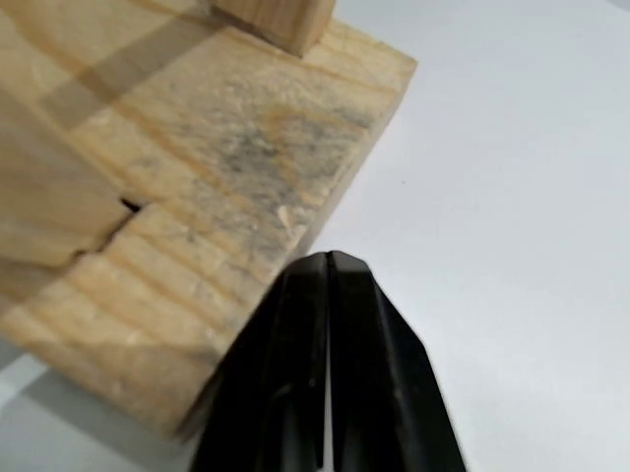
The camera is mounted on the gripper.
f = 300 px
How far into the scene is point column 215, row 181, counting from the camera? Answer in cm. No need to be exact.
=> It's roughly 9 cm from the lens.
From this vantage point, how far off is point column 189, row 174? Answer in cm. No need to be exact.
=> Somewhere near 9 cm.
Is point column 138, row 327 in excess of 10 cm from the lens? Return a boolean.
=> False
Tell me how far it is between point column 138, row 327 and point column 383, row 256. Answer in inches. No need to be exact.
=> It comes to 3 in.
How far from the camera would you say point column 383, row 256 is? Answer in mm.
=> That's 103 mm.
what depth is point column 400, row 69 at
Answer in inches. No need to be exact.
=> Its depth is about 5 in.
